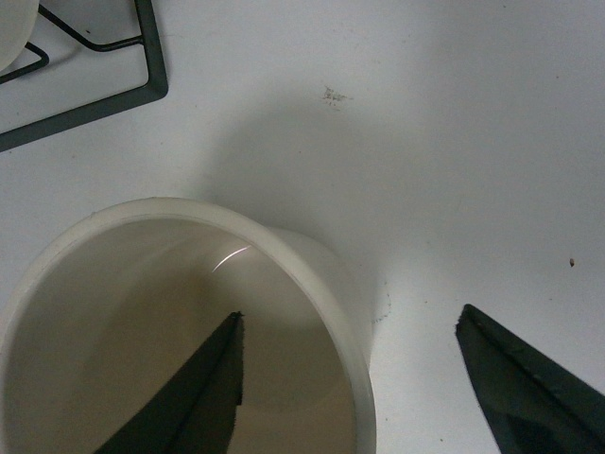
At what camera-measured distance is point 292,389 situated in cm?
16.5

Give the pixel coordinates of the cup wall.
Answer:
(317, 270)

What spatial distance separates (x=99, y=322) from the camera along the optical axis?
119 mm

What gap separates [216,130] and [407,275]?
4.28 inches

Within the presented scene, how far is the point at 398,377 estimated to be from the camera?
157 millimetres

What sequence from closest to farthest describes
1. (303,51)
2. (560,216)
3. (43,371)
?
(43,371), (560,216), (303,51)

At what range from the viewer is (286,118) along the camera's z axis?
17.0 centimetres

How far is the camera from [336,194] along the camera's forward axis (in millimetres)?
164

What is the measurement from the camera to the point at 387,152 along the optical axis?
160 millimetres

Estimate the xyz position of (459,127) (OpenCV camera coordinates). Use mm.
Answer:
(65, -43, 154)

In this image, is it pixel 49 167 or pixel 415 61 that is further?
pixel 49 167

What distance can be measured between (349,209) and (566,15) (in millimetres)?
114

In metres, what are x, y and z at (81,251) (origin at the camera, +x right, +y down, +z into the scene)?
(-0.055, 0.005, 0.093)

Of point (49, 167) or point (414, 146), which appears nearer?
point (414, 146)

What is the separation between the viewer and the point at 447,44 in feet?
0.511

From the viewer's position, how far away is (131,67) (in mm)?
183

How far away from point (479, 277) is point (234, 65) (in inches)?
5.64

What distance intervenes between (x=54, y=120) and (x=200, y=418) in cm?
18.3
